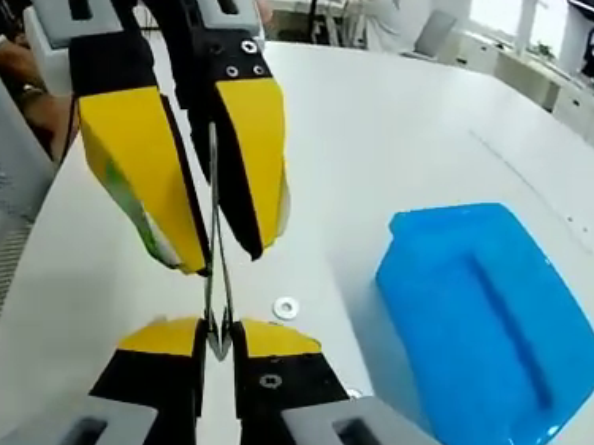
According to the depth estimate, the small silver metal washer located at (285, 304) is 21 centimetres from the camera.
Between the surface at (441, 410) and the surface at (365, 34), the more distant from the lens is the surface at (365, 34).
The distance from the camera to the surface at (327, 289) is 22 centimetres.
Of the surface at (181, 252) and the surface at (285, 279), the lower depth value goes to the surface at (181, 252).
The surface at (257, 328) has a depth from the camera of 10 centimetres.
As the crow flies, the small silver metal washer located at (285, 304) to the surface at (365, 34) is 228 centimetres.
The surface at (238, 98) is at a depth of 9 centimetres.
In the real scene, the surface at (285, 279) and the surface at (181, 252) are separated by 15 centimetres, point to point.
